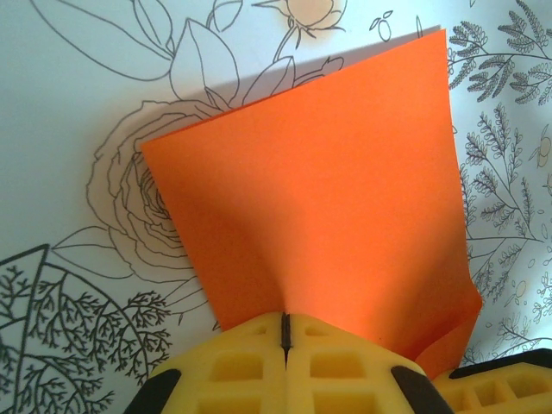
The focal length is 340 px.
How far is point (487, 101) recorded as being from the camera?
4.86 inches

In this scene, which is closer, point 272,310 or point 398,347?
point 272,310

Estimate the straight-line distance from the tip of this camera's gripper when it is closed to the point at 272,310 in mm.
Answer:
7

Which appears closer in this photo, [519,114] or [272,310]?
[272,310]

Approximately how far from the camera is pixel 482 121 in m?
0.124

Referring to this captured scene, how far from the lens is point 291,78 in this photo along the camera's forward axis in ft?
0.271

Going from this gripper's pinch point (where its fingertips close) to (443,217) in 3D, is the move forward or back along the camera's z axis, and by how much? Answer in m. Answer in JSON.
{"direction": "forward", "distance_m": 0.026}

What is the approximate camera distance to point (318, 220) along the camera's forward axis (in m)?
0.093

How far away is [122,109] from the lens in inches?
2.59

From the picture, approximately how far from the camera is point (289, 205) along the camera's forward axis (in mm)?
87

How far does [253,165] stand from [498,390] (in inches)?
4.41

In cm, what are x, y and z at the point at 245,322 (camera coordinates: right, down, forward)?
(-0.8, 2.9, 8.4)

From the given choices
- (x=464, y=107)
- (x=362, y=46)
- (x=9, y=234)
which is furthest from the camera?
(x=464, y=107)

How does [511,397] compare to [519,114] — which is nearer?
[511,397]

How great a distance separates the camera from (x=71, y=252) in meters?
0.066

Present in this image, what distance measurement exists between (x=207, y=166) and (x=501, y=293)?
0.154 metres

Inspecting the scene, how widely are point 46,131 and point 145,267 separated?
0.108ft

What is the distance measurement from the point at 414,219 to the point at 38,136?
0.104m

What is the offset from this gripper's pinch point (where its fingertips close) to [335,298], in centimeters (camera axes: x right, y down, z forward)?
(1.6, -0.7, 0.9)

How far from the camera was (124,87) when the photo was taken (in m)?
0.065

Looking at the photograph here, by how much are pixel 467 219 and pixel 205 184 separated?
0.351 feet

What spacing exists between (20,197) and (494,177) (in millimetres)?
154

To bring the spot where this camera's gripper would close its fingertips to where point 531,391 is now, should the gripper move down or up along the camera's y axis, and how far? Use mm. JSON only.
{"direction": "down", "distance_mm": 27}

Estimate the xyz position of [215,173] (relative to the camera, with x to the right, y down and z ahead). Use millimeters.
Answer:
(-14, -8, 76)

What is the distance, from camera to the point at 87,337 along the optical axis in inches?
2.78

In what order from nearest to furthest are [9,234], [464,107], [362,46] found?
[9,234], [362,46], [464,107]

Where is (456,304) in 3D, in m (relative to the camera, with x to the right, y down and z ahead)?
(0.072, 0.039, 0.135)
